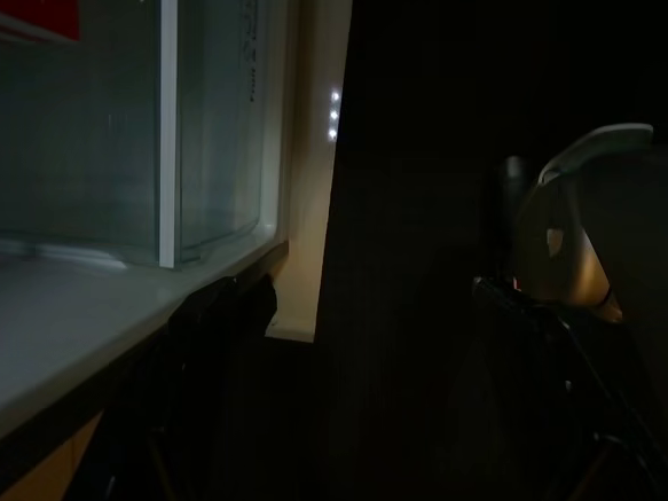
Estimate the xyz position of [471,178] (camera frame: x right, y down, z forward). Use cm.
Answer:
(17.4, -9.1, 57.8)

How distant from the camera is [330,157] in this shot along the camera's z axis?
1.918 feet

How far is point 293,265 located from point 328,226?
0.073 metres

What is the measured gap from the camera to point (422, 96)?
559 millimetres

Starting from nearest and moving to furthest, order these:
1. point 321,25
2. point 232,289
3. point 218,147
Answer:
point 232,289, point 218,147, point 321,25

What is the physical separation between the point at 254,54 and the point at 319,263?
0.928 feet

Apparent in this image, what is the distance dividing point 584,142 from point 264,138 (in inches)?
13.00

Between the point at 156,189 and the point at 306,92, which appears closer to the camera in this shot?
the point at 156,189

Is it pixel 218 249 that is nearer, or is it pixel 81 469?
pixel 81 469

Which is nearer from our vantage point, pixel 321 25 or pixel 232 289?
pixel 232 289

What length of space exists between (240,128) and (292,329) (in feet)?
1.052

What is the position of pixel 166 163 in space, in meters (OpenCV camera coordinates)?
(-0.108, -0.056, 0.297)

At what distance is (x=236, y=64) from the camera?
41.0 cm

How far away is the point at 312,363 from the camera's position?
2.178ft

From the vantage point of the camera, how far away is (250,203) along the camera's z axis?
19.43 inches

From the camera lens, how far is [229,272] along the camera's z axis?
0.375 meters

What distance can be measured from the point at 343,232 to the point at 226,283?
0.513 m

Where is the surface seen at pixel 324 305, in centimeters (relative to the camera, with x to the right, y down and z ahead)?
(-1.2, 7.7, 64.1)

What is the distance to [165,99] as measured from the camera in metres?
0.286

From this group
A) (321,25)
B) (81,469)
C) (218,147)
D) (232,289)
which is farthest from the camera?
(321,25)

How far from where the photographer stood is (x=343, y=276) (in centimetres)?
62.9

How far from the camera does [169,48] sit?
28.0cm

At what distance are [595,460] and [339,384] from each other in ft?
2.043
